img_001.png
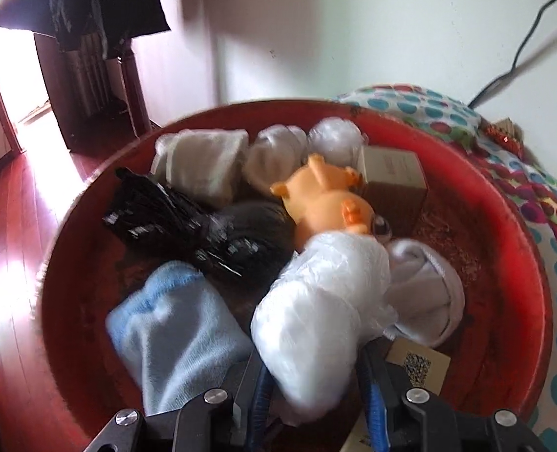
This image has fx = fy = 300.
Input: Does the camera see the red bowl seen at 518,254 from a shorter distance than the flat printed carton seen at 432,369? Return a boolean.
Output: false
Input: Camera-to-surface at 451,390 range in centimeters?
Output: 12.4
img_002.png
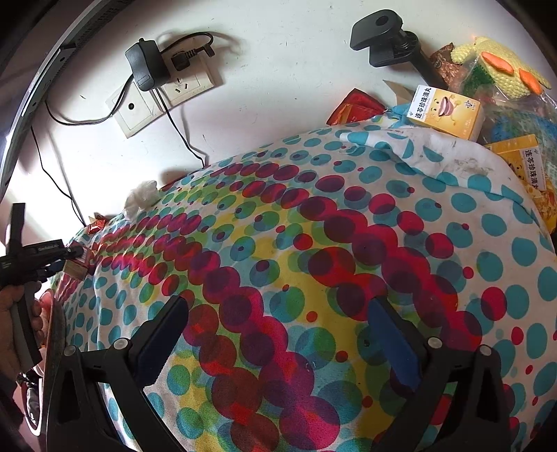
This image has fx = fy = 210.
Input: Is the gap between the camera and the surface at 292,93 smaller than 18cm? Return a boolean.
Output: false
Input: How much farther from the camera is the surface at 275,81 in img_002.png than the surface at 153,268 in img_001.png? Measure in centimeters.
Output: 5.4
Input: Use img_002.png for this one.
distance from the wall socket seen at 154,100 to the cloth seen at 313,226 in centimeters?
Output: 28.9
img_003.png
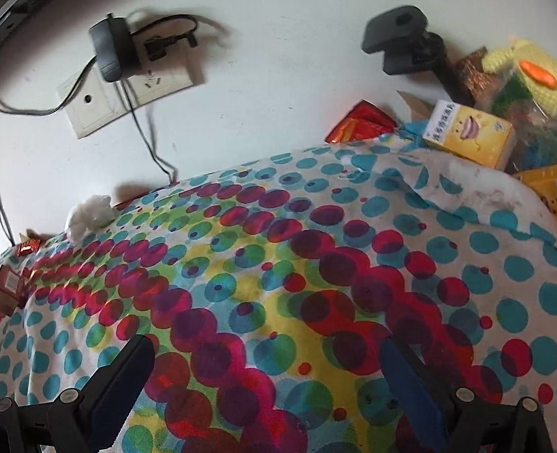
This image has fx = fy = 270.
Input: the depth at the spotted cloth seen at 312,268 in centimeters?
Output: 17.9
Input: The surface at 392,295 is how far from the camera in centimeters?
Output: 14.9
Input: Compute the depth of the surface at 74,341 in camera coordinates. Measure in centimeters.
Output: 17.0
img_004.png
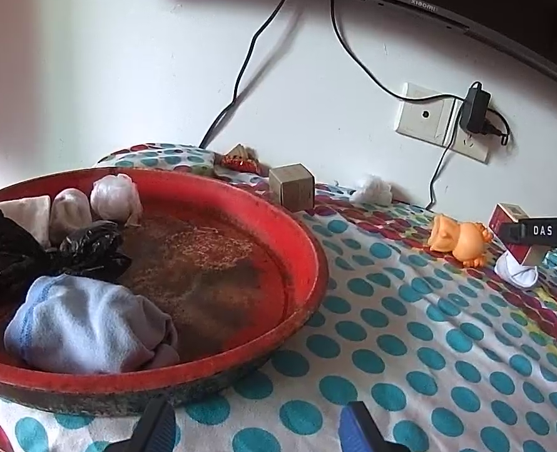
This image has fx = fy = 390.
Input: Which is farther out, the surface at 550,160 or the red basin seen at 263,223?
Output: surface at 550,160
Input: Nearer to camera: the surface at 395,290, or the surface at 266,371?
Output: surface at 266,371
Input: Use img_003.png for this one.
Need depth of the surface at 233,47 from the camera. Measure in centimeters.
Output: 25.5
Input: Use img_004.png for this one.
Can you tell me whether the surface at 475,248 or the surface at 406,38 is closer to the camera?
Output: surface at 475,248
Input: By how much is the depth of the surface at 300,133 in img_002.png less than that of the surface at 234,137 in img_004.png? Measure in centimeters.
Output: 31.9
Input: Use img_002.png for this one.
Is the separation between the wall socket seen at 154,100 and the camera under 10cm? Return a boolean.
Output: false
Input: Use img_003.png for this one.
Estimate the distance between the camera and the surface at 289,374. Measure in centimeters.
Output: 12.4
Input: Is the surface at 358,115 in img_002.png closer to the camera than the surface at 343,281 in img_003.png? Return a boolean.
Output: false
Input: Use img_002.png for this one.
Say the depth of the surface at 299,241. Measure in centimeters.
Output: 16.4
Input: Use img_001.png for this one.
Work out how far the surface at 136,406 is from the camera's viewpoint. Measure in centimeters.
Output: 12.4
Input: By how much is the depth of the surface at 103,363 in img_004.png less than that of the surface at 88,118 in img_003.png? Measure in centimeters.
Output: 10.1
